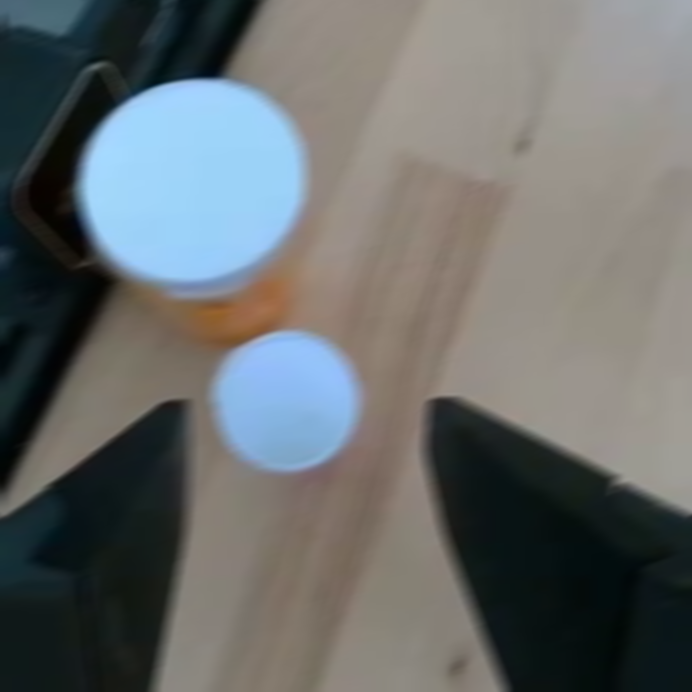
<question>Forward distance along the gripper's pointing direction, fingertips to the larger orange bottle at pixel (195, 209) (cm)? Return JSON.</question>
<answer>{"result_cm": 3.5}</answer>
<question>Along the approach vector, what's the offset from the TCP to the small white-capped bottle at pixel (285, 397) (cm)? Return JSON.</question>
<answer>{"result_cm": 1.6}</answer>
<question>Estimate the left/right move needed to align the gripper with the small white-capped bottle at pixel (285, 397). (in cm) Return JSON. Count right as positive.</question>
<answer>{"right_cm": -0.5}</answer>
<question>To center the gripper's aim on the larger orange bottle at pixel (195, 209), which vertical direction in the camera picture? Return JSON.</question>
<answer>{"result": "up"}</answer>
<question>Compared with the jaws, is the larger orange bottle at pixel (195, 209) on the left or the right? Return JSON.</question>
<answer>{"result": "left"}</answer>
